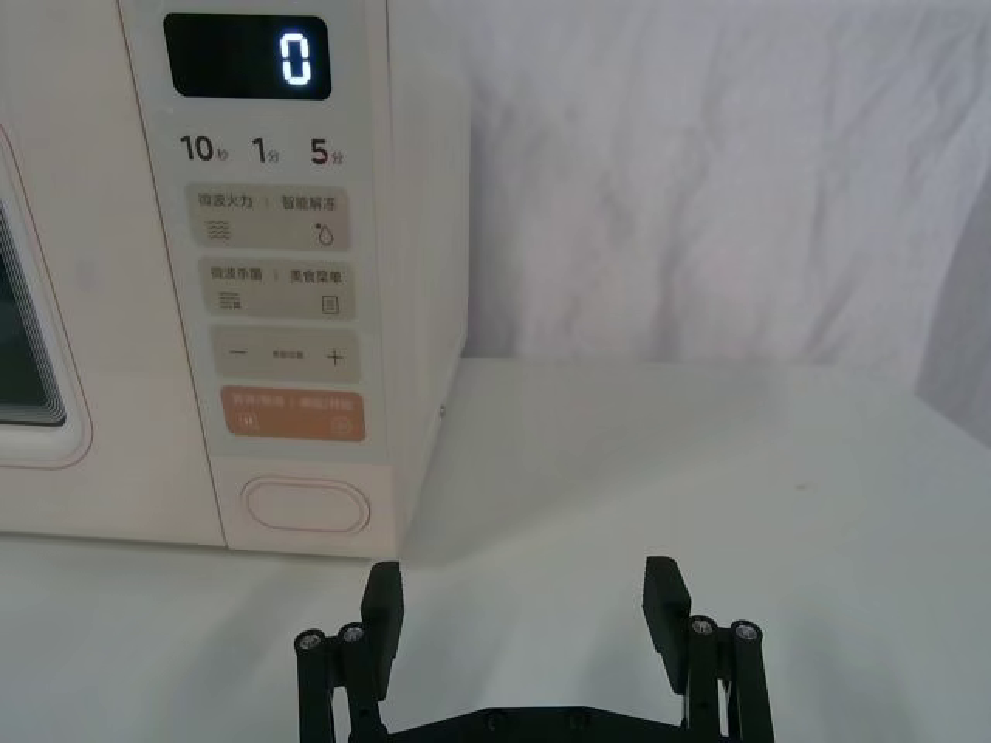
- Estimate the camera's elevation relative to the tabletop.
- The camera is 0.210 m above the tabletop.
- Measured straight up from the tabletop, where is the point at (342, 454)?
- Relative to the tabletop, the height of the point at (342, 454) is 0.070 m.
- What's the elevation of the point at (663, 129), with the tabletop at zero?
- Relative to the tabletop, the height of the point at (663, 129) is 0.184 m.
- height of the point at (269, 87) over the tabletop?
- Relative to the tabletop, the height of the point at (269, 87) is 0.209 m.
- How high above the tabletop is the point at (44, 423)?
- Measured up from the tabletop, the point at (44, 423) is at 0.072 m.
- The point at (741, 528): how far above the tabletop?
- The point at (741, 528) is 0.000 m above the tabletop.
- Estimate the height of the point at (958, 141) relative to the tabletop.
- Measured up from the tabletop, the point at (958, 141) is at 0.185 m.
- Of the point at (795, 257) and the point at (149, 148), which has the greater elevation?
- The one that's higher is the point at (149, 148).
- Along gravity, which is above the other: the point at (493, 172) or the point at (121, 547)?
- Of the point at (493, 172) and the point at (121, 547), the point at (493, 172) is higher.
